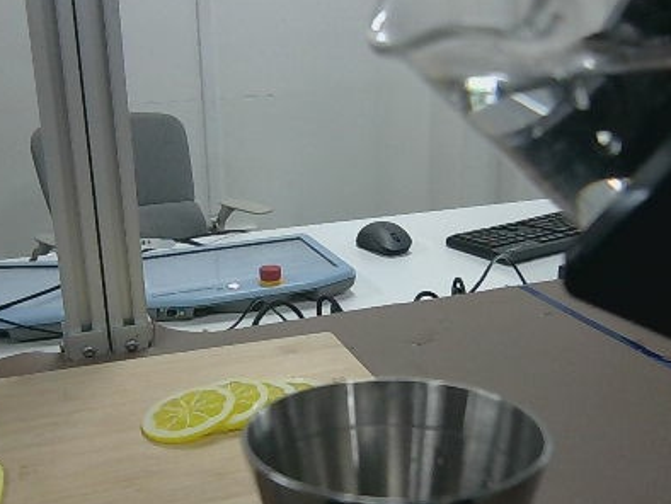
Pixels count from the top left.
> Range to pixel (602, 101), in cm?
15 centimetres
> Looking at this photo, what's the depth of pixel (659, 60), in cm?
14 centimetres
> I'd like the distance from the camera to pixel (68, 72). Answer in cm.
56 centimetres
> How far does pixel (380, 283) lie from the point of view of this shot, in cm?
112 centimetres
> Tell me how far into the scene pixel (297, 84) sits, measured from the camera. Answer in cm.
266 centimetres
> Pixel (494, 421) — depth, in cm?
14 centimetres
